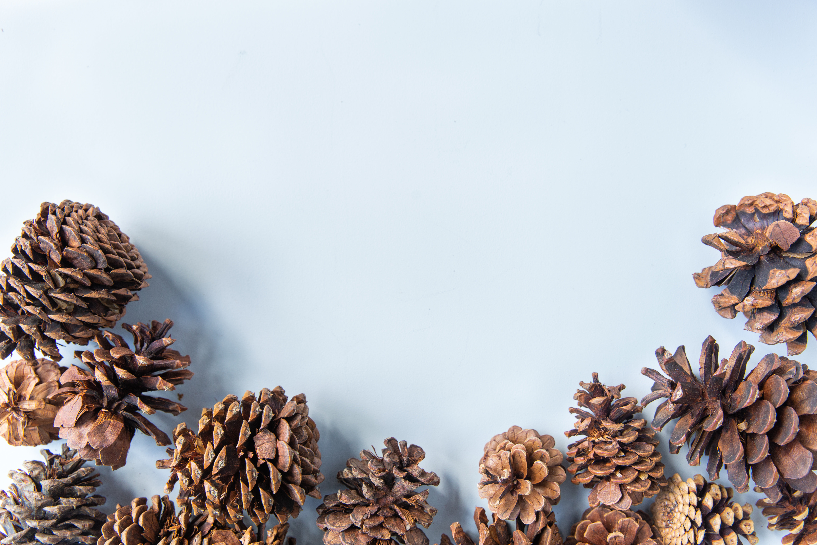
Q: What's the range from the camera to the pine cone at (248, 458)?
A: 9.5 inches from the camera.
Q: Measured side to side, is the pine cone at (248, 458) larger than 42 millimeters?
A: Yep
